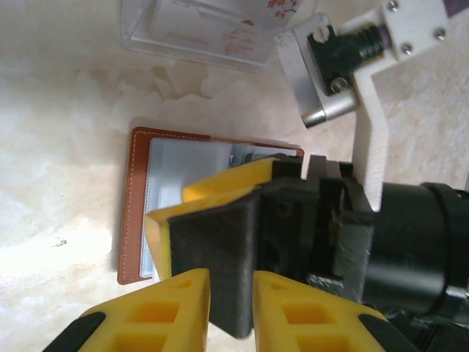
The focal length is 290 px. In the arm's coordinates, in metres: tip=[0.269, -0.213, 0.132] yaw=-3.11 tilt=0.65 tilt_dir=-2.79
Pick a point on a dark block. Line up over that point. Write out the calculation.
Dark block: at (216, 249)
Going straight down, the gripper lands at: (197, 254)
Offset right in the picture: about 0.005 m
Offset up in the picture: about 0.004 m
Picture right, in the arm's axes = (cos(yaw), sin(yaw)) = (cos(-3.11), sin(-3.11)) = (-1.000, -0.032)
Picture up, in the arm's axes = (-sin(yaw), cos(yaw)) = (0.032, -1.000)
Move = offset right * picture right + offset up * picture up = 0.005 * (-1.000, -0.032) + 0.004 * (0.032, -1.000) = (-0.005, -0.004) m
New position = tip + move = (0.269, -0.213) + (-0.005, -0.004) = (0.264, -0.217) m
Length of the move = sqrt((-0.005)^2 + (-0.004)^2) = 0.006 m
Lined up already (within 0.02 m)? 0.006 < 0.02, so yes
